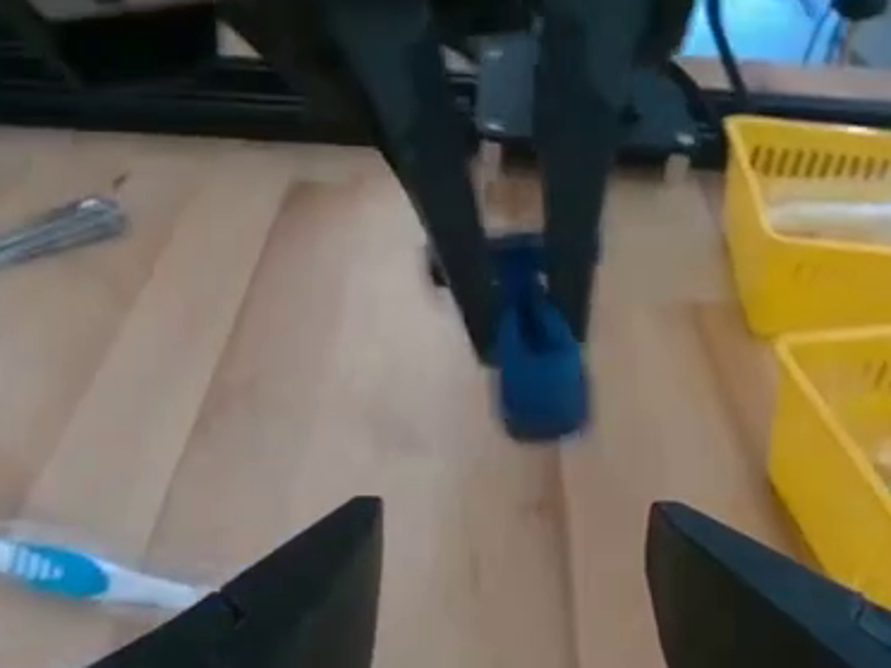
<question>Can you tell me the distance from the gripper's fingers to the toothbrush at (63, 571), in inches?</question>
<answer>Something like 7 in.</answer>
